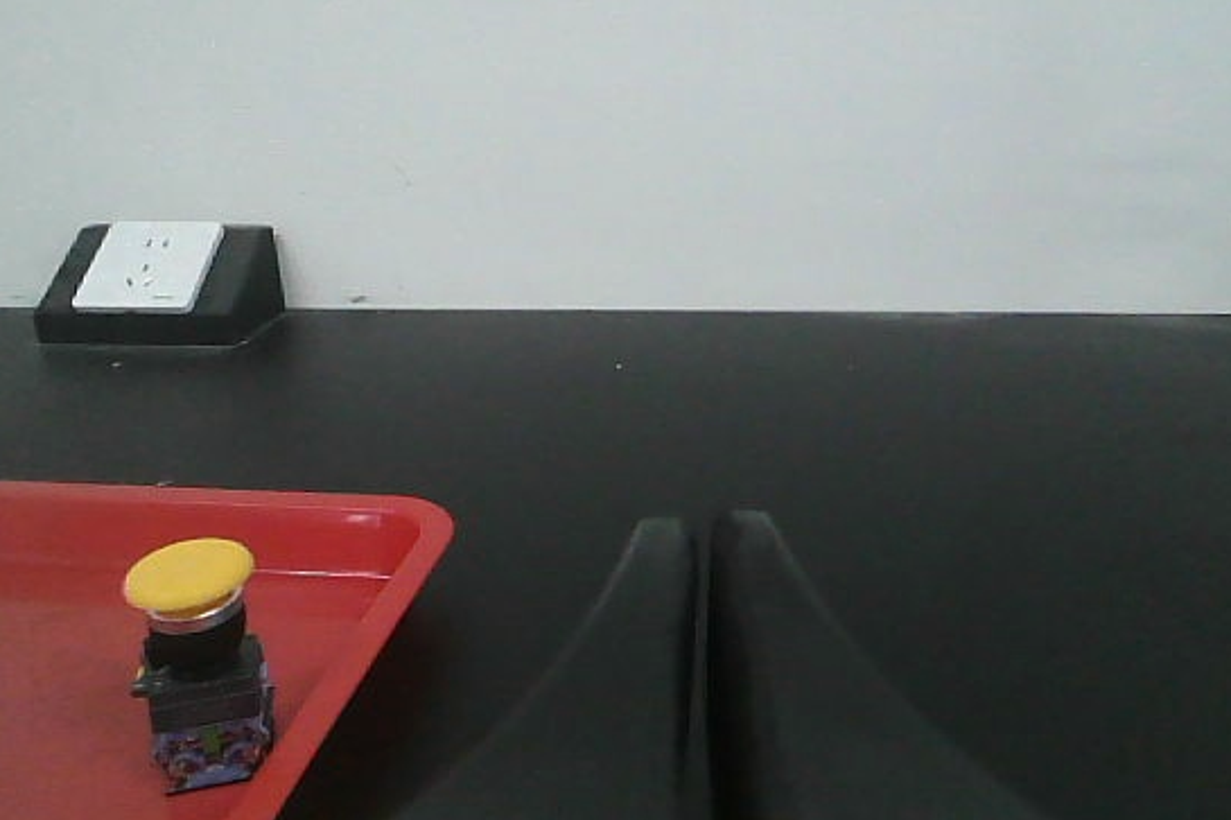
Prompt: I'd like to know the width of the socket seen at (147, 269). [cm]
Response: 8.9cm

